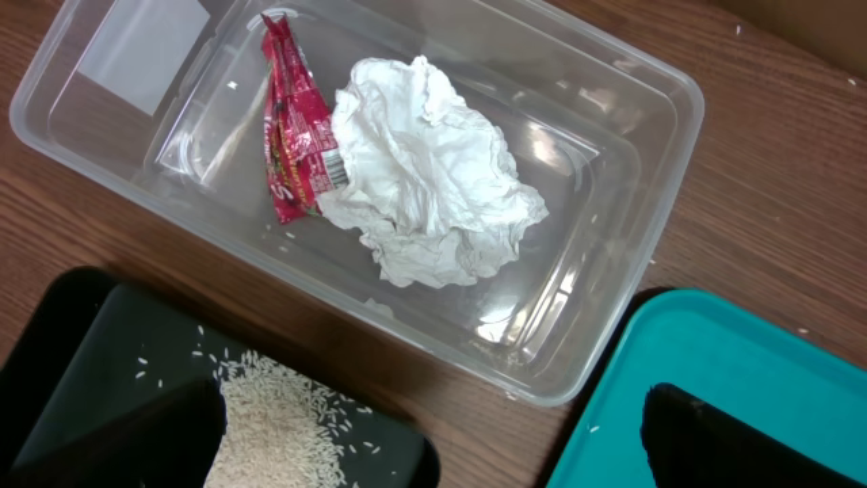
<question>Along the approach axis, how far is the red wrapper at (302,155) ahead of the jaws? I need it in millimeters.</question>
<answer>about 222 mm</answer>
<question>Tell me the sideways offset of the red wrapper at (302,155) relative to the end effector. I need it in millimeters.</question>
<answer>left by 89 mm</answer>
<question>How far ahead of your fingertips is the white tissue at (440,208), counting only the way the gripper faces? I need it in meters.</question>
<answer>about 0.198 m</answer>
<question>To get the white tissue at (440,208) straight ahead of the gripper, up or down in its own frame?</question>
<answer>down</answer>
